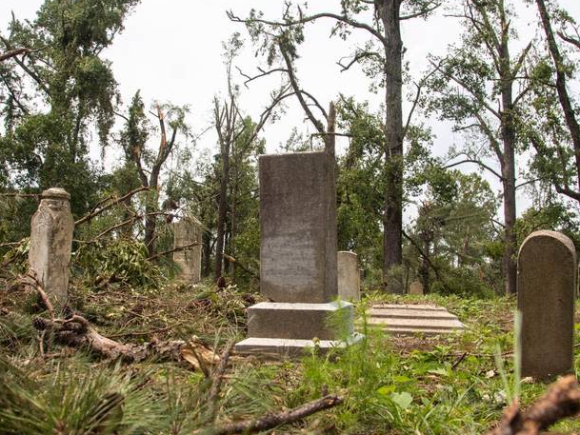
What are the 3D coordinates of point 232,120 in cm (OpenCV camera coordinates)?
(-289, -489, 2807)

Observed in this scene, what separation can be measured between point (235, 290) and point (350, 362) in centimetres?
508

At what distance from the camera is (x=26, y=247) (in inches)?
265

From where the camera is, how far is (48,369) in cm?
313

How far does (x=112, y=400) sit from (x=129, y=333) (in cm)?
334

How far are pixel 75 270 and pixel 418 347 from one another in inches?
173

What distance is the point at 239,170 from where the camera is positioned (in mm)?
30351

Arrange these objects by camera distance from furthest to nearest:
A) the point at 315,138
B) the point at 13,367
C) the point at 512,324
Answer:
the point at 315,138 > the point at 512,324 > the point at 13,367

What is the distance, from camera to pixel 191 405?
85.6 inches

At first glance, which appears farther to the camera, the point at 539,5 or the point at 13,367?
the point at 539,5

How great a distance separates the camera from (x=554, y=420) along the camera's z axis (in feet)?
2.43

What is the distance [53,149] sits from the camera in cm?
2295

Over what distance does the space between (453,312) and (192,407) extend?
353 inches

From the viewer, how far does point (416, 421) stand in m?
2.93

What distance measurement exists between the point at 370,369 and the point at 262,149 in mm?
30150

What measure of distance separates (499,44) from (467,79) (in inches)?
155

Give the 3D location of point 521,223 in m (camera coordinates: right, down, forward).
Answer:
(8.82, 0.21, 21.66)

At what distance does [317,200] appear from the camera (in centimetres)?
591

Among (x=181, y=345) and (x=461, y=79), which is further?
(x=461, y=79)

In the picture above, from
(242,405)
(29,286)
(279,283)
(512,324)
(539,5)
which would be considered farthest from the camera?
(539,5)

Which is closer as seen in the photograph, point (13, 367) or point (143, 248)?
point (13, 367)

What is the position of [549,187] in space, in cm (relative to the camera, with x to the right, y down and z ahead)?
(909, -108, 1995)

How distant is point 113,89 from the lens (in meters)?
25.9
